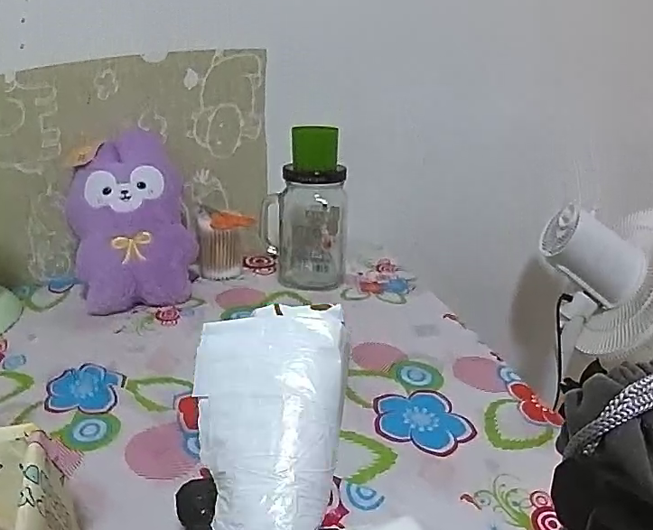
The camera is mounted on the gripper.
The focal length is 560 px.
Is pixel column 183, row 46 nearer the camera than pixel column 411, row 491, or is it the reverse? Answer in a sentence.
Comparing how far pixel column 183, row 46 and pixel column 411, row 491 are from the camera, the nearer is pixel column 411, row 491.
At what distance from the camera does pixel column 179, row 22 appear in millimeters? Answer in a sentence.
Pixel column 179, row 22 sits 639 mm from the camera.
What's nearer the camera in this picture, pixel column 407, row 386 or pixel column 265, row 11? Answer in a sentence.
Checking pixel column 407, row 386 against pixel column 265, row 11, the one with less depth is pixel column 407, row 386.
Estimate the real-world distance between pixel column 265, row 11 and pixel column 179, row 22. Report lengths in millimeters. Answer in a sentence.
The 3D distance between pixel column 265, row 11 and pixel column 179, row 22 comes to 110 mm.
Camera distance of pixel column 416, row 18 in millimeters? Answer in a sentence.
From where the picture was taken, pixel column 416, row 18 is about 731 mm away.
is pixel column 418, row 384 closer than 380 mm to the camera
nope
